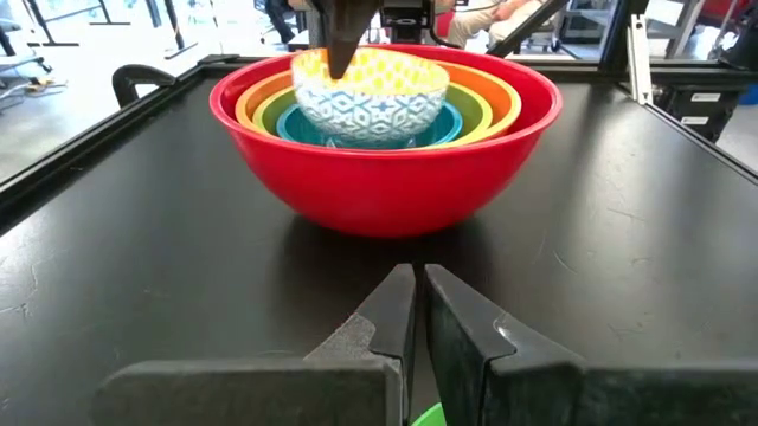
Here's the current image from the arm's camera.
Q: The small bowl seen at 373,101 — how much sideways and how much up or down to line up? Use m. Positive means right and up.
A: -0.017, 0.041
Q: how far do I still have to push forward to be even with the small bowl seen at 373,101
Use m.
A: 0.170
